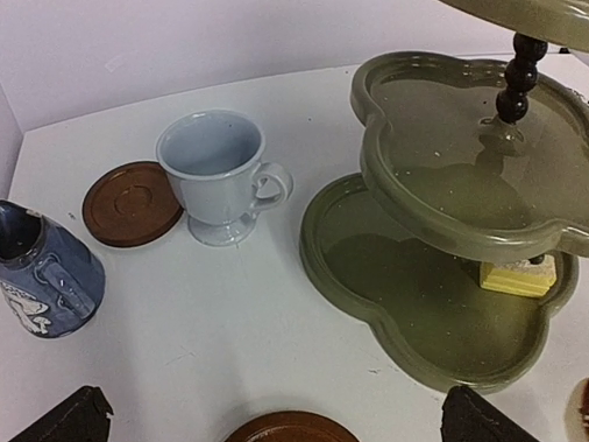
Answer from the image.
Prompt: Quick one: depth of the surface at (582, 125)? Report lengths in cm. Answer in JSON.
Response: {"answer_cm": 26.5}

Prompt: Depth to the surface at (250, 110), please. Report lengths in cm. Answer in JSON.
Response: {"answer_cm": 49.3}

Prompt: Tell me the distance from the camera to the surface at (371, 392). Report lengths in cm. Answer in JSON.
Response: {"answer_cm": 27.1}

Prompt: Let me check the distance from the surface at (395, 399) to the surface at (198, 338). Report lengths in cm. Answer in JSON.
Response: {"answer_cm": 15.8}

Prompt: Estimate how far from the lens the surface at (518, 349) is. Report lengths in cm. Answer in JSON.
Response: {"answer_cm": 28.2}

